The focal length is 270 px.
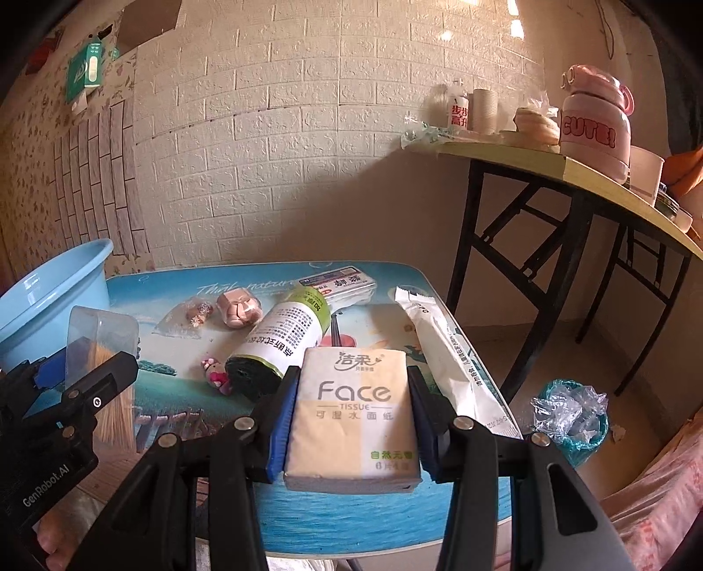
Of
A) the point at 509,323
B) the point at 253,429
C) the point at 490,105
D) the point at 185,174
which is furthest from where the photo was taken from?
the point at 509,323

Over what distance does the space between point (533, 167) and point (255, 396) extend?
1.105 ft

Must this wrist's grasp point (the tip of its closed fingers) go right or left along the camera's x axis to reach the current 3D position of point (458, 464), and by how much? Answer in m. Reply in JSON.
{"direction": "right", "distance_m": 0.029}

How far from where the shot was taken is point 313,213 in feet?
2.50

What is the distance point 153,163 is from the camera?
1.988 ft

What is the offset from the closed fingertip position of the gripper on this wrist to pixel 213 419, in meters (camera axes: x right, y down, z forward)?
(-0.099, 0.046, 0.028)

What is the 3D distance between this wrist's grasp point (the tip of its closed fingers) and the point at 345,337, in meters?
0.12

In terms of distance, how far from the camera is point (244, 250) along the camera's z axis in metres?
0.80

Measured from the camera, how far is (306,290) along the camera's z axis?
21.8cm

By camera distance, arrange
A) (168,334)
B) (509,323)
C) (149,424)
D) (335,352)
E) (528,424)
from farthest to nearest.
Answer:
(509,323), (528,424), (168,334), (149,424), (335,352)

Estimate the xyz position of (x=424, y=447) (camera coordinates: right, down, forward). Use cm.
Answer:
(2.4, 4.8, 7.7)

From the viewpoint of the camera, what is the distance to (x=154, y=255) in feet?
2.55

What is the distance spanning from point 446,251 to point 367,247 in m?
0.27

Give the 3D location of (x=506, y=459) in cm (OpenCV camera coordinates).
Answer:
(4.6, 4.7, 6.0)

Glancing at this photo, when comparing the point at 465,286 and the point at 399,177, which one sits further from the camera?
the point at 465,286

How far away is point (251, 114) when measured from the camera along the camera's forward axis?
58.1cm

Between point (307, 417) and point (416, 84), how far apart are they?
2.715ft

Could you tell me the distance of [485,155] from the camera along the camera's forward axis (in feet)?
1.00

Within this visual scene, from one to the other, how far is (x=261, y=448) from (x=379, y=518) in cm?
9.2

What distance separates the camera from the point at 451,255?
2.801 ft

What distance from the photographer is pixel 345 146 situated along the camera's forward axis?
0.66 m

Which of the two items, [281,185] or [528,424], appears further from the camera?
[281,185]

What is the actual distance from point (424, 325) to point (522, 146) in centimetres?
45.5

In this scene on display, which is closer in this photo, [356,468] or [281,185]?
[356,468]

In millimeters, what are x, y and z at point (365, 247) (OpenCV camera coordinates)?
(41, -171, 827)

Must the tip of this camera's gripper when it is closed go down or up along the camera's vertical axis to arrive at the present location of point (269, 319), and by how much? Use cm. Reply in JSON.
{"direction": "up", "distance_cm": 2.3}

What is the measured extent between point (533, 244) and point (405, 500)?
0.99 meters
